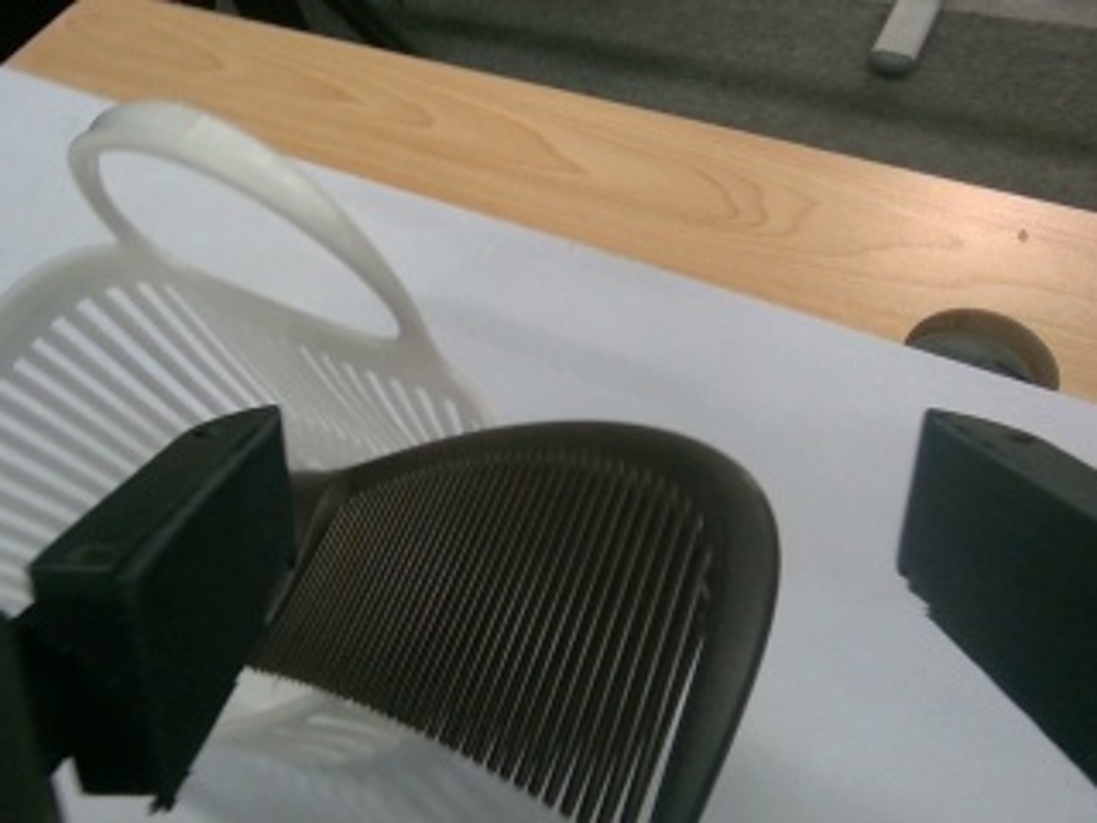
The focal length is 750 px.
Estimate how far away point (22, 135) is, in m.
0.376
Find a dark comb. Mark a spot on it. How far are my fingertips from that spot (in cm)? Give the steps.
Where the fingertips would meet: at (585, 454), depth ≈ 11.2 cm
Dark comb: at (529, 598), depth ≈ 10.0 cm
Forward = object depth − fingertip depth = 10.0 − 11.2 = -1.2 cm
Right of the fingertips ≈ -0.8 cm
Down from the fingertips ≈ 1.9 cm
Distance = √(forward² + right² + down²) = √((-1.2)² + (-0.8)² + 1.9²) = 2.4 cm
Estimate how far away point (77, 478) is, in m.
0.211
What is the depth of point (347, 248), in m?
0.128
